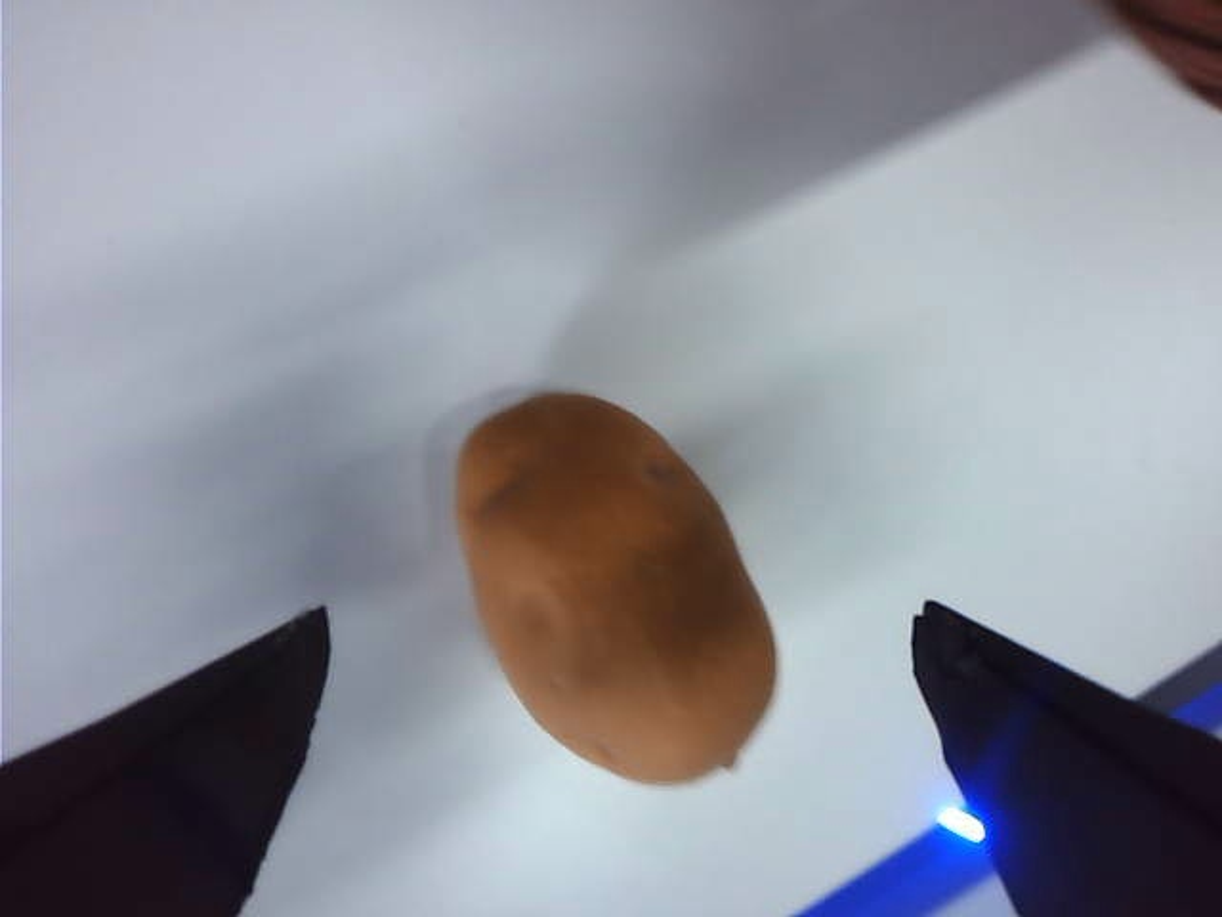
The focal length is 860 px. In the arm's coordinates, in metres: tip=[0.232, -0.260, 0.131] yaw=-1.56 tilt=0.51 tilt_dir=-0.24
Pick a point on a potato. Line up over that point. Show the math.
Potato: pixel (613, 585)
Where the gripper would land: (602, 624)
Gap right in the picture ≈ 0.002 m
Gap up in the picture ≈ 0.007 m
Picture right, in the arm's axes = (cos(yaw), sin(yaw)) = (cos(-1.56), sin(-1.56)) = (0.011, -1.000)
Picture up, in the arm's axes = (-sin(yaw), cos(yaw)) = (1.000, 0.011)
Move = gap right * picture right + gap up * picture up = 0.002 * (0.011, -1.000) + 0.007 * (1.000, 0.011) = (0.007, -0.002) m
Target = tip + move = (0.232, -0.260) + (0.007, -0.002) = (0.239, -0.262) m
Distance to move = sqrt(0.007^2 + (-0.002)^2) = 0.007 m
Already lined up (within 0.02 m)? 0.007 < 0.02, so yes
